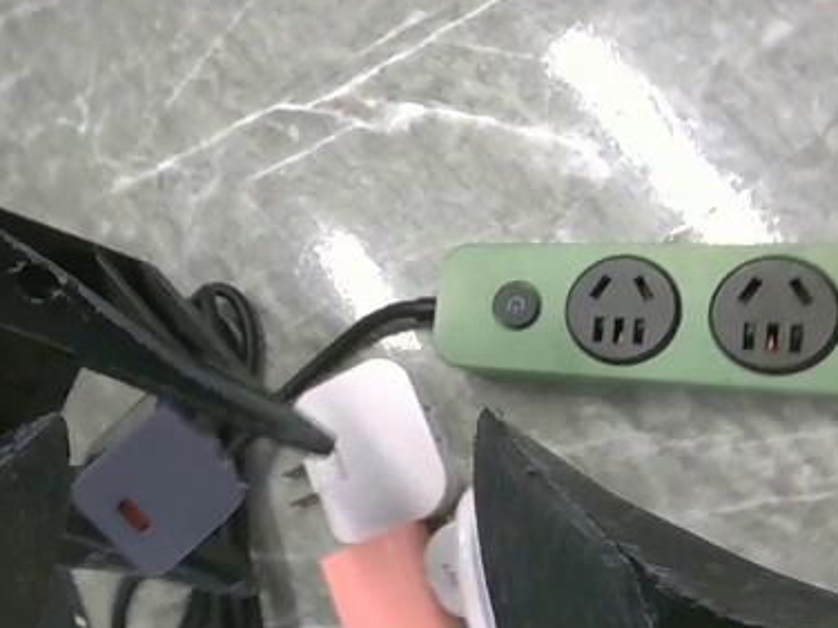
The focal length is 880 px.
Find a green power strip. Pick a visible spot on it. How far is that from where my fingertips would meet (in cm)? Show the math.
Where the fingertips would meet: at (265, 435), depth: about 14.9 cm
Green power strip: at (807, 319), depth: about 25.8 cm
Ahead = object depth - fingertip depth = 25.8 - 14.9 = 10.9 cm
Right of the fingertips: about 15.7 cm
Down from the fingertips: about -2.1 cm
Straight-line distance = sqrt(ahead^2 + right^2 + down^2) = sqrt(10.9^2 + 15.7^2 + (-2.1)^2) = 19.2 cm
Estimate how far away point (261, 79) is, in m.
0.420
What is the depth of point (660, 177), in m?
0.316
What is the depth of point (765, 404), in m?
0.287
